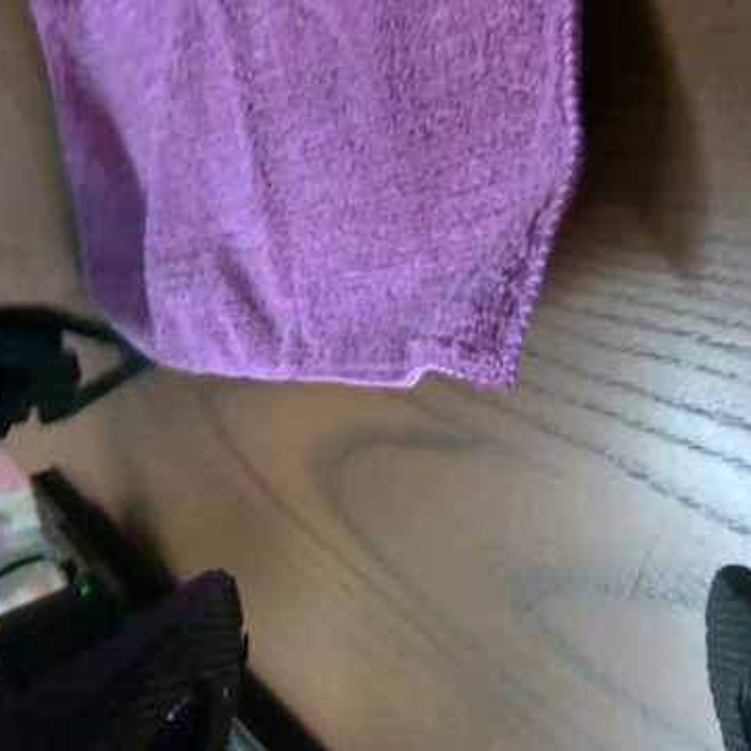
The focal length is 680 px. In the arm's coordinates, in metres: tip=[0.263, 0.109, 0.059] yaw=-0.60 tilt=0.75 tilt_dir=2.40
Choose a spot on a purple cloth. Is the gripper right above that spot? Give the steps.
Purple cloth: pixel (326, 144)
Spot straight below the gripper: (701, 451)
Offset right in the picture: about -0.126 m
Offset up in the picture: about 0.062 m
Picture right, in the arm's axes = (cos(yaw), sin(yaw)) = (cos(-0.60), sin(-0.60)) = (0.825, -0.565)
Picture up, in the arm's axes = (-sin(yaw), cos(yaw)) = (0.565, 0.825)
Move = offset right * picture right + offset up * picture up = -0.126 * (0.825, -0.565) + 0.062 * (0.565, 0.825) = (-0.069, 0.122) m
Target = tip + move = (0.263, 0.109) + (-0.069, 0.122) = (0.194, 0.231) m
Length of the move = sqrt((-0.069)^2 + 0.122^2) = 0.140 m
Lined up (within 0.02 m)? 0.140 >= 0.02, so no
